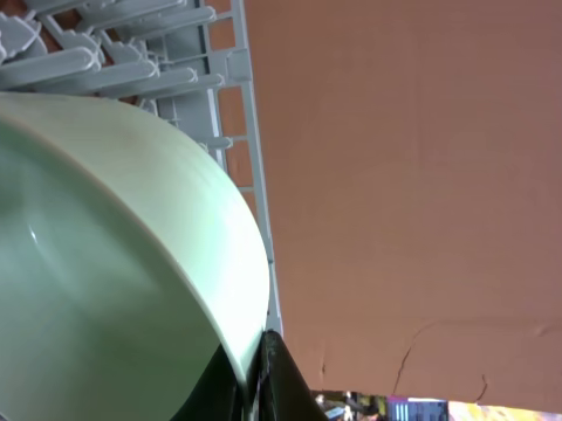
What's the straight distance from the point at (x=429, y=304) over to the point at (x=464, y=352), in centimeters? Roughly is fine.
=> 9 centimeters
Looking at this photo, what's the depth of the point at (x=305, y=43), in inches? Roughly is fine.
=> 19 inches
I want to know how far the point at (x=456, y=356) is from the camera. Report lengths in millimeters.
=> 577 millimeters
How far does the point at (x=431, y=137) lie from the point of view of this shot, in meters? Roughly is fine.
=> 0.49 meters
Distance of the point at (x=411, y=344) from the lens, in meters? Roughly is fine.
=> 0.59 meters
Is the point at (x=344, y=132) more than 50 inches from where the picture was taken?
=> no
